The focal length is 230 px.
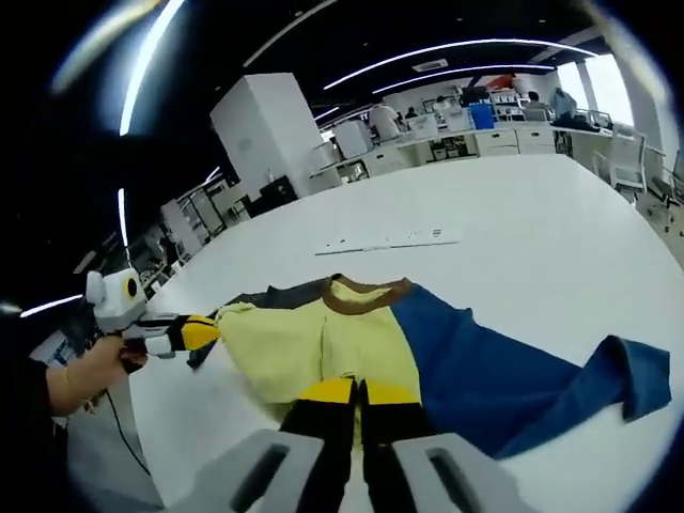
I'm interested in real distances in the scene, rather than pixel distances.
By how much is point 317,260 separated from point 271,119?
2.771 m

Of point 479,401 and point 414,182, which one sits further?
point 414,182

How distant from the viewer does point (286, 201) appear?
2561mm

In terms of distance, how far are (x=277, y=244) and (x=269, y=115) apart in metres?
2.567

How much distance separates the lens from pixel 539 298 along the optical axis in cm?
18.1

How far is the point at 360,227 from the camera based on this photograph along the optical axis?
505mm

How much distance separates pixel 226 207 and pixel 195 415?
6951 millimetres

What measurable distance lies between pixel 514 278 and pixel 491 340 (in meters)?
0.095

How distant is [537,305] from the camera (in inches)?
6.98

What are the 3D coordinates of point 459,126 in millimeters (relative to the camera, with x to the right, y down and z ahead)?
(977, -1360, 1605)

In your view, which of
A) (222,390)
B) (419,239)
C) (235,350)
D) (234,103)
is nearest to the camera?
(235,350)

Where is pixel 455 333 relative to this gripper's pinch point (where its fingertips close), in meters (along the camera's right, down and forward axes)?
(0.087, 0.004, 0.068)

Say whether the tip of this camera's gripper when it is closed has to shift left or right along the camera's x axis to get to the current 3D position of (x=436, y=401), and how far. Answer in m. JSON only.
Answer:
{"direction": "right", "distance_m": 0.055}

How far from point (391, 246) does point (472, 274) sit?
159 mm

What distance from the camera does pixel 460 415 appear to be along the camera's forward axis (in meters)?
0.132

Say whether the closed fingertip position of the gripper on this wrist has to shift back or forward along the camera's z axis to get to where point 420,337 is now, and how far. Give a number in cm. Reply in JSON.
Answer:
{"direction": "forward", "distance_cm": 8.4}

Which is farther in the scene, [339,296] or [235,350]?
[339,296]

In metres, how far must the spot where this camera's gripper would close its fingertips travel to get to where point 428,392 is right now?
0.074

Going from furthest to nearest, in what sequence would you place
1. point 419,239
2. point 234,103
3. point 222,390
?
point 234,103, point 419,239, point 222,390

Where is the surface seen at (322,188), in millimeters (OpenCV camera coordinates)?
(-425, -1135, 2871)

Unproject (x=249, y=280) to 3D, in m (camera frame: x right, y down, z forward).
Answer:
(-0.262, 0.019, 0.524)

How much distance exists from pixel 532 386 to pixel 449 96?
253.39 inches

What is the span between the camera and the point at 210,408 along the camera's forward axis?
8.71 inches

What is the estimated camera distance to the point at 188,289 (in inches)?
29.84

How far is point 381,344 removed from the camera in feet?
0.710

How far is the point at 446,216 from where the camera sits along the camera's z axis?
397mm
